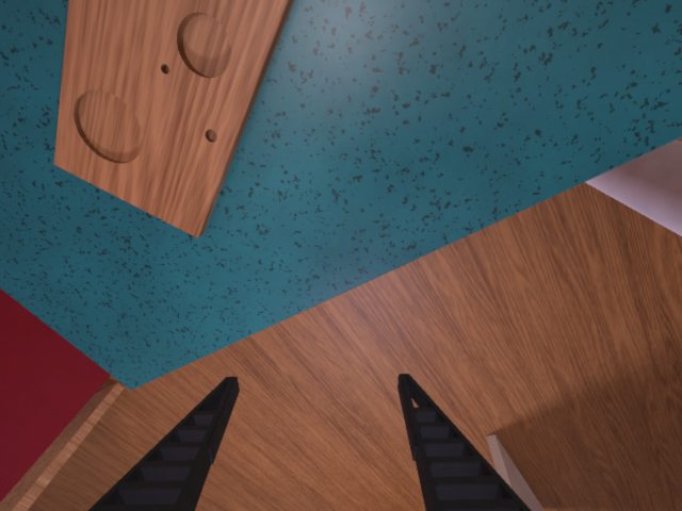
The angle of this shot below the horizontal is 60 deg.
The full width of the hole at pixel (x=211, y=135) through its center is 0.007 metres.
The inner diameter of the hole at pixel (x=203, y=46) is 0.028 metres.
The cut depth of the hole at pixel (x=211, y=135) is 0.004 metres.
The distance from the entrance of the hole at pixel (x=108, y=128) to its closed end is 0.004 metres.
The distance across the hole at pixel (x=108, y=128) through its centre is 0.040 metres.
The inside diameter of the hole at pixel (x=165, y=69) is 0.005 metres.
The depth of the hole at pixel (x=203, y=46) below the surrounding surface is 0.006 metres.
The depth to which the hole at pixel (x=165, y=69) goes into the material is 0.005 metres.
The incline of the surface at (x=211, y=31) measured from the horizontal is 0 deg.
